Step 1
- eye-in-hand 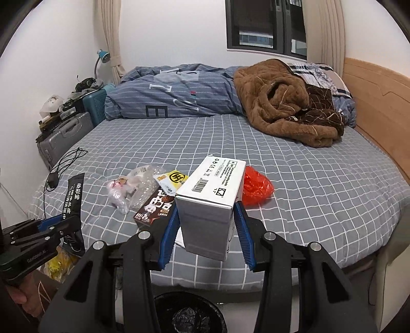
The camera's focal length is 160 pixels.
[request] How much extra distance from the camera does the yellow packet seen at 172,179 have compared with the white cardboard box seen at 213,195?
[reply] 300 mm
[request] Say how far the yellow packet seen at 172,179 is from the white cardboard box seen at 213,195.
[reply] 316 mm
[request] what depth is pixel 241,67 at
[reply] 1013 mm
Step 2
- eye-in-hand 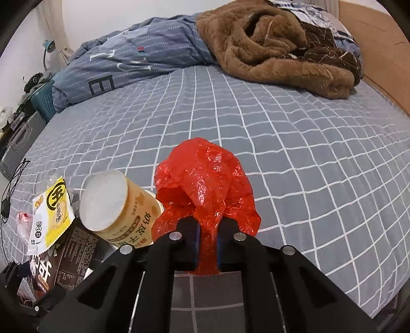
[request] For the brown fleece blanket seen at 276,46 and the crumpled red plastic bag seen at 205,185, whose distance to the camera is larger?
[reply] The brown fleece blanket
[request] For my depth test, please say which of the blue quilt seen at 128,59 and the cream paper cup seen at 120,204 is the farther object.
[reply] The blue quilt
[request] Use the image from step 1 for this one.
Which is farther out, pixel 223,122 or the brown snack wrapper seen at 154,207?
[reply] Pixel 223,122
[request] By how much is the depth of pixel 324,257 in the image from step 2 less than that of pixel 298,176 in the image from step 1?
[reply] 347 mm
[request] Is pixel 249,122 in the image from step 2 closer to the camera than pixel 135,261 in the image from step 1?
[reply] Nope
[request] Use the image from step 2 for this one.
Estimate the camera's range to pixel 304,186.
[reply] 181 mm
